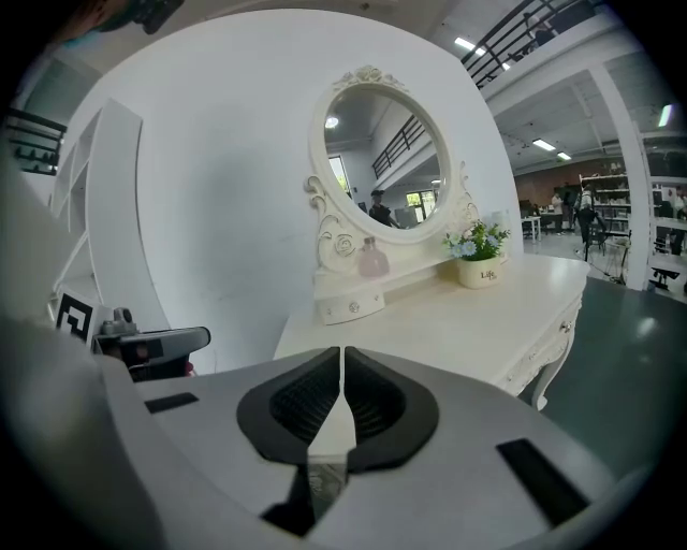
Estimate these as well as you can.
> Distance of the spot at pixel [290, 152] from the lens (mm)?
448 millimetres
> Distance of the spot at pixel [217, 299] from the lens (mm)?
490 millimetres
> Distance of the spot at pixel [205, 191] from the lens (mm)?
423 millimetres
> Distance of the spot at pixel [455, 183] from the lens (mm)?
492 millimetres
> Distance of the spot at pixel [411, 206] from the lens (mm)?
540 millimetres
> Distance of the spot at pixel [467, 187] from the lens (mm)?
505 millimetres
